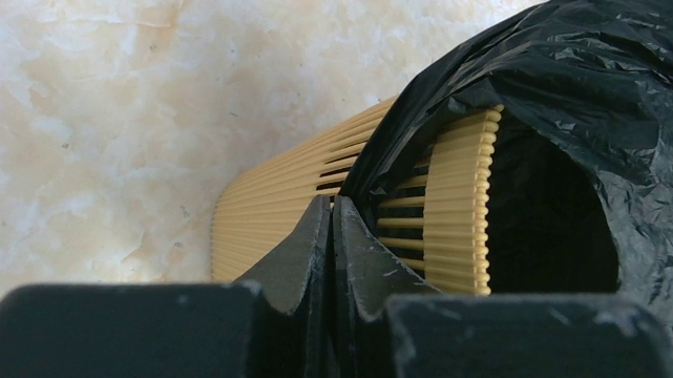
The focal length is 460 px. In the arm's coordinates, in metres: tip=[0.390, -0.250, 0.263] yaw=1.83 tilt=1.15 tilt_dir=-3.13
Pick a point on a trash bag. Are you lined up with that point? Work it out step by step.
Trash bag: pixel (650, 133)
Spot straight below the gripper: (185, 230)
Offset right in the image: about 0.059 m
Offset up in the image: about 0.017 m
Image right, in the arm's axes = (cos(yaw), sin(yaw)) = (cos(1.83), sin(1.83)) = (-0.256, 0.967)
Image up, in the arm's axes = (-sin(yaw), cos(yaw)) = (-0.967, -0.256)
Move = offset right * image right + offset up * image up = 0.059 * (-0.256, 0.967) + 0.017 * (-0.967, -0.256) = (-0.032, 0.053) m
Goal = tip + move = (0.390, -0.250) + (-0.032, 0.053) = (0.358, -0.197) m
Distance to move = sqrt((-0.032)^2 + 0.053^2) = 0.062 m
Lined up (within 0.02 m)? 0.062 >= 0.02, so no
